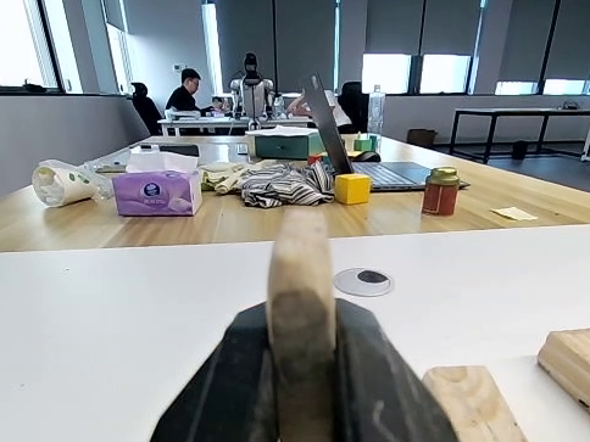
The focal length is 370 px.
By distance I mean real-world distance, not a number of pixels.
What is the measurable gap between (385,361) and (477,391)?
117 millimetres

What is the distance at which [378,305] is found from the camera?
0.257 meters

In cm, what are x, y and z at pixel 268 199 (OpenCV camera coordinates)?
(-3.9, -3.1, 55.5)

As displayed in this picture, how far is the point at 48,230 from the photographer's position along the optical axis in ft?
1.517

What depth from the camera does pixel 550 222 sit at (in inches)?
18.15

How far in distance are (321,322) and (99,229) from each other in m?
0.469

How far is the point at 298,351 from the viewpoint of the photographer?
0.066 m

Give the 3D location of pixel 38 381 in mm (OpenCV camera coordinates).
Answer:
(-138, 86, 189)

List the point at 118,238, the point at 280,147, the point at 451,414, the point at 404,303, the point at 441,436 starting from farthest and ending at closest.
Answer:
the point at 280,147 → the point at 118,238 → the point at 404,303 → the point at 451,414 → the point at 441,436

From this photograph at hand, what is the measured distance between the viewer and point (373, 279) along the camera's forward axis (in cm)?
29.0

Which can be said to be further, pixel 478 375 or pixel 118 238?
pixel 118 238

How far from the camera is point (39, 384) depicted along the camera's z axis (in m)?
0.187

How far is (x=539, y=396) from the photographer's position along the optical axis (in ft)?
0.575

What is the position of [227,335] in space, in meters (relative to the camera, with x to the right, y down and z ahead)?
(-0.014, 0.023, 0.073)

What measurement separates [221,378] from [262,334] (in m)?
0.013

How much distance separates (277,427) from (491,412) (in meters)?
0.117

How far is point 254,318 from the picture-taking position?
0.078 metres

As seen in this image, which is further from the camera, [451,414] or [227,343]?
[451,414]

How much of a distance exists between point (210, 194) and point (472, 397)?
0.527 m

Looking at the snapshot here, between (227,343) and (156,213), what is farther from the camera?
(156,213)

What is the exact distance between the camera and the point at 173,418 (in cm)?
5.6

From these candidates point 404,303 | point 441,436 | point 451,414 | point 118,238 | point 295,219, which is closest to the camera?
point 441,436

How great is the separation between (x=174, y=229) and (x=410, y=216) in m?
0.305
